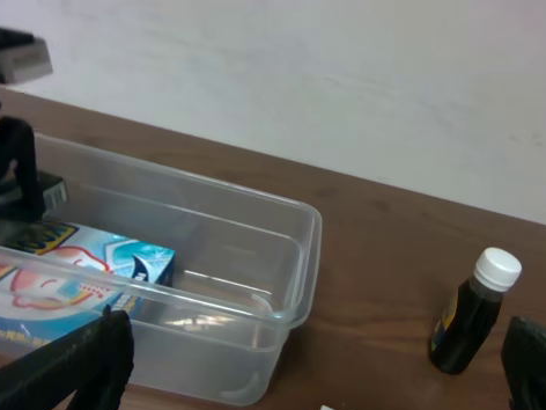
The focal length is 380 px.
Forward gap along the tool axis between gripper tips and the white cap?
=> ~16.3 cm.
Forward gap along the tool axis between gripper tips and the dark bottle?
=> ~16.0 cm.
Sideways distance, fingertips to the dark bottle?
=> Right 11.8 cm.
